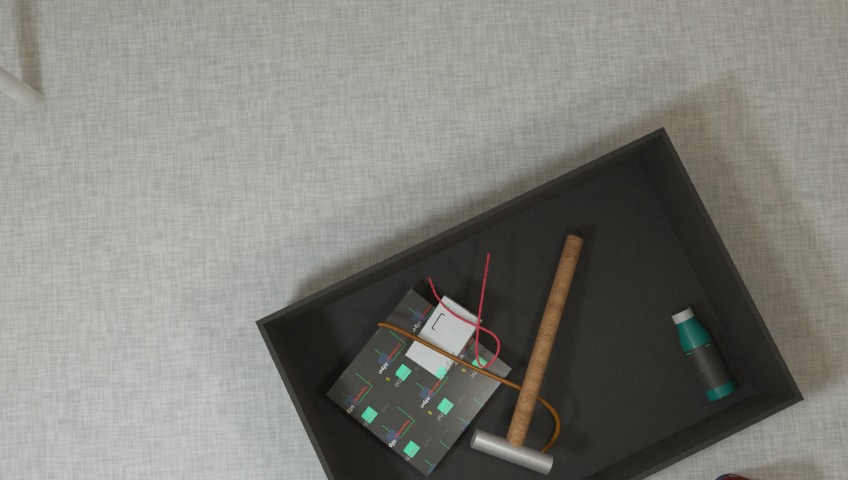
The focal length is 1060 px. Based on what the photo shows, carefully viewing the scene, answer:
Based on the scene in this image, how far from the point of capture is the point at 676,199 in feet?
4.874

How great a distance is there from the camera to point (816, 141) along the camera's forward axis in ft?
5.216

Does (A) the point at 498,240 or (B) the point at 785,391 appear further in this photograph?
(A) the point at 498,240

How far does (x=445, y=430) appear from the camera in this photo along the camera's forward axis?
4.918ft

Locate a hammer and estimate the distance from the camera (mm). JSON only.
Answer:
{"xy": [534, 374], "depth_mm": 1458}

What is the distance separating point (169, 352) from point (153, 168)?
275 millimetres

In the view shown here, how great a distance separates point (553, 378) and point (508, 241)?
21.1 cm

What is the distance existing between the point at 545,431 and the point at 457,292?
0.238 meters

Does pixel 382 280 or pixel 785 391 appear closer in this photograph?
pixel 785 391

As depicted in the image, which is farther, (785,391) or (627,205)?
(627,205)

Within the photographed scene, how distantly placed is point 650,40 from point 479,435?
0.651 metres

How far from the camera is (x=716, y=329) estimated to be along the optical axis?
1.555 m

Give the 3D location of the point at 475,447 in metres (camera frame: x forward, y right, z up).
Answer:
(1.423, 0.069, -0.278)

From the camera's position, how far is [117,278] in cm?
156.6

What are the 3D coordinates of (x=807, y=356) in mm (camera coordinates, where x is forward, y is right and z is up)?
(1553, 561, -170)

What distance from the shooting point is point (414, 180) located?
158.3 cm

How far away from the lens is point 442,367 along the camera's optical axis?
4.852 ft

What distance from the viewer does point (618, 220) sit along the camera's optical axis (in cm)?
157.3
